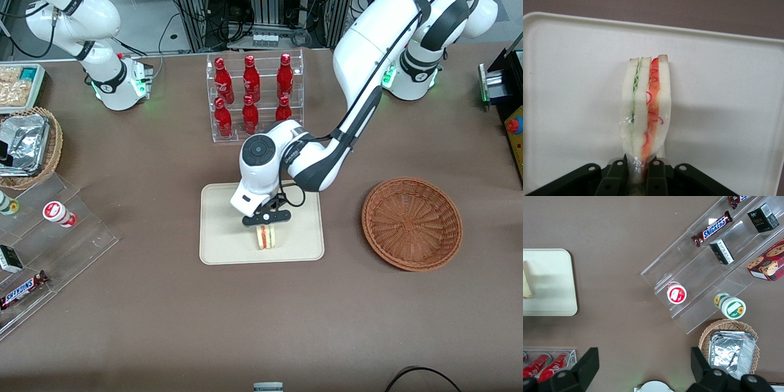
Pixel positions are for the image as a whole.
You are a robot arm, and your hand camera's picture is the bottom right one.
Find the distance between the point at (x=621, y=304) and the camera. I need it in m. 0.619 metres
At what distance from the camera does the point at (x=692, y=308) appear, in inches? 23.2 inches
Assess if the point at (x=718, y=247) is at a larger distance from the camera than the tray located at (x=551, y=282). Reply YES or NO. NO
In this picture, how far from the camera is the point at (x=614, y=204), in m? 0.534 metres
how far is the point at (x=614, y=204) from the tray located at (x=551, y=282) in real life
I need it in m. 0.361 metres
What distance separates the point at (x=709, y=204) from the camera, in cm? 52.8 centimetres
